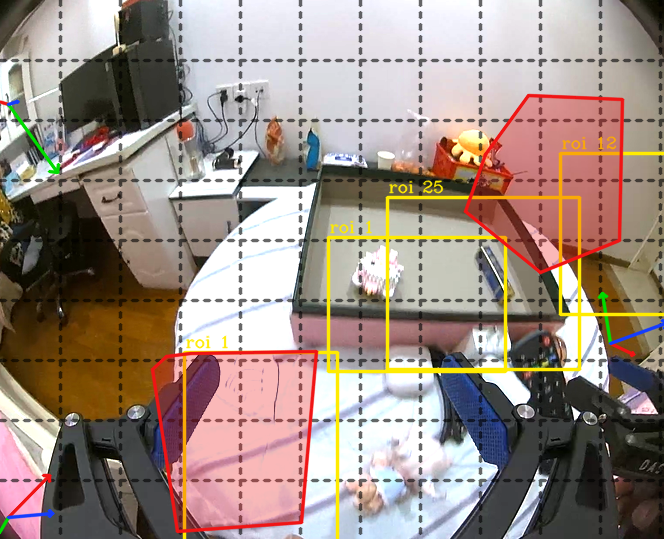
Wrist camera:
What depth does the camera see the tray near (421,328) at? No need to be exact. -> About 0.21 m
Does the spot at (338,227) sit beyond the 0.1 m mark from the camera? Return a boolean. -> True
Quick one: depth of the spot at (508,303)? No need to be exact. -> About 0.27 m
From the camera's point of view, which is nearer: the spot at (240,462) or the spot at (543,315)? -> The spot at (240,462)
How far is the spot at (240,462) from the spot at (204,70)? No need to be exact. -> About 1.36 m
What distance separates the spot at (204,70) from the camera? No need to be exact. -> About 0.85 m
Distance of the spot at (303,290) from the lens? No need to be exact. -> About 0.24 m
